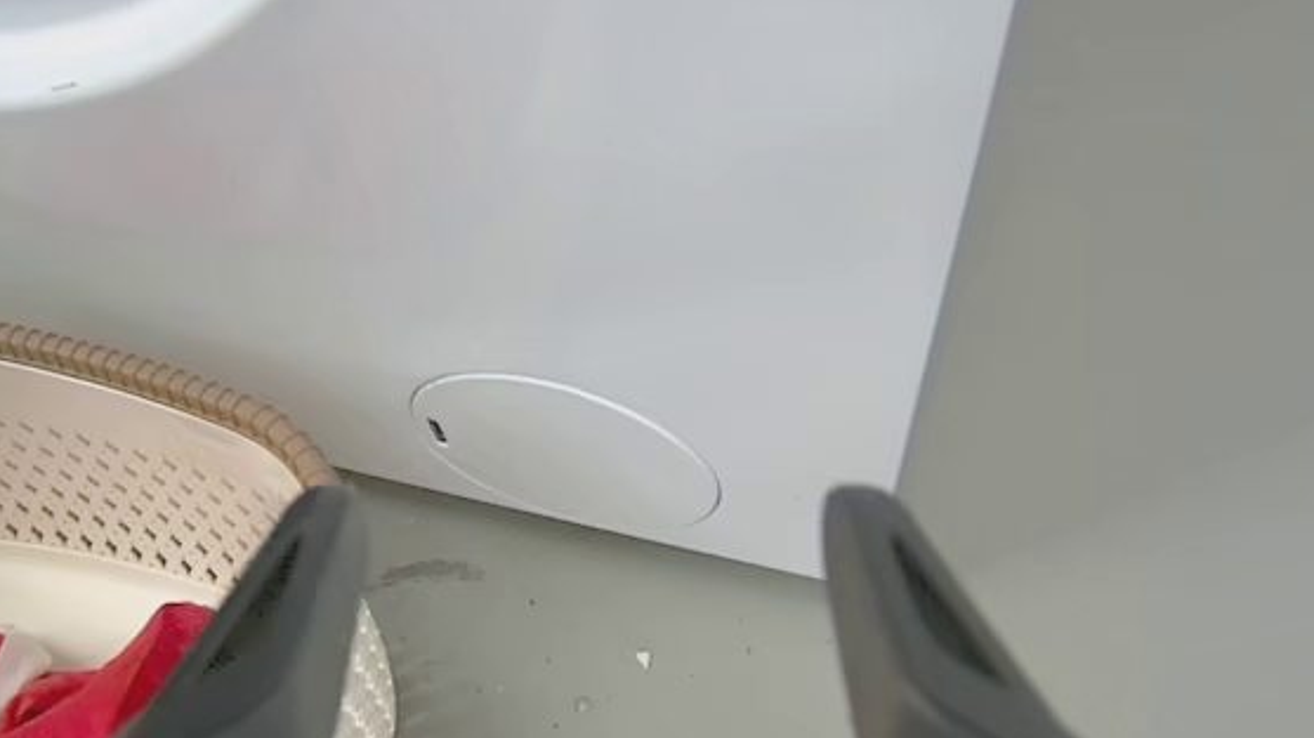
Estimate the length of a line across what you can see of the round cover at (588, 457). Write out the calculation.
Real span ≈ 11.9 cm
Opposite edges: (408, 414), (720, 489)
Apparent span = √((720 − 408)² + (489 − 414)²) = 321 px
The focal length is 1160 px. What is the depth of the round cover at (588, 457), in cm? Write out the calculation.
Depth = focal length × real span ÷ apparent span = 1160 × 11.9 ÷ 321 = 43.0 cm
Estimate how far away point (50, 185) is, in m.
0.37
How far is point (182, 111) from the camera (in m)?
0.32
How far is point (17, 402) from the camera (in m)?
0.44
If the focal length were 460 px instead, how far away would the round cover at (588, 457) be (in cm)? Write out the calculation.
Depth = focal length × real span ÷ apparent span = 460 × 11.9 ÷ 321 = 17.1 cm
